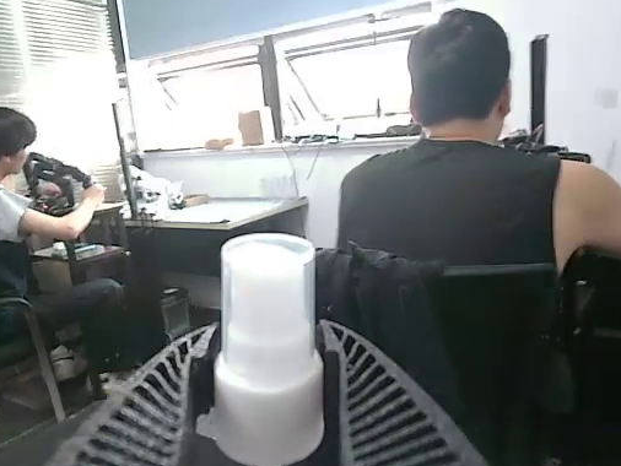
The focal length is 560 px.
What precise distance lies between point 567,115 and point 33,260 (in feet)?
6.326

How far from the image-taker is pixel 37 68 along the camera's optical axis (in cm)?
282.1

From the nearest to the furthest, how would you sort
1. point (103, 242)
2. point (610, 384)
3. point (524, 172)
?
point (524, 172) < point (610, 384) < point (103, 242)

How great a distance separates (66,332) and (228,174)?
1.113 meters

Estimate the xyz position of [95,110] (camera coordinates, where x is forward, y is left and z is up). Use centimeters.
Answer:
(306.3, 118.7, 67.3)

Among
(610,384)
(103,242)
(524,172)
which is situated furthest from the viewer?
(103,242)

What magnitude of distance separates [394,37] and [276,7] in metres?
0.591

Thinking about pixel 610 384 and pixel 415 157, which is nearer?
pixel 415 157

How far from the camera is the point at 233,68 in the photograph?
278.8cm

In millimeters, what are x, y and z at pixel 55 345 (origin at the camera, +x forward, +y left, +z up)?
(1936, 893, -394)

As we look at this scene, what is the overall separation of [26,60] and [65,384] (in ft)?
5.448

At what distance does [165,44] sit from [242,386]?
10.270 ft

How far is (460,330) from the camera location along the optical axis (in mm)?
688

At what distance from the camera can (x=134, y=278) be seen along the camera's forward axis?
2.148 m

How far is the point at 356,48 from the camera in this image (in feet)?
7.895

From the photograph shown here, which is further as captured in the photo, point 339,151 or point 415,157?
point 339,151

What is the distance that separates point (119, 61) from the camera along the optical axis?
3.110m

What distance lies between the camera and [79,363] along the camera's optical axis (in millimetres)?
2074

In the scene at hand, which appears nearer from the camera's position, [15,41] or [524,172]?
[524,172]

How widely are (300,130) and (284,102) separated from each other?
0.522ft

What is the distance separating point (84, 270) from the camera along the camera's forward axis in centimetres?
204.5

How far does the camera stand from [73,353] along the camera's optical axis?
2073 mm

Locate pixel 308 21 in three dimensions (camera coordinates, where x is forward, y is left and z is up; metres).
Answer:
(2.482, 0.009, 0.937)
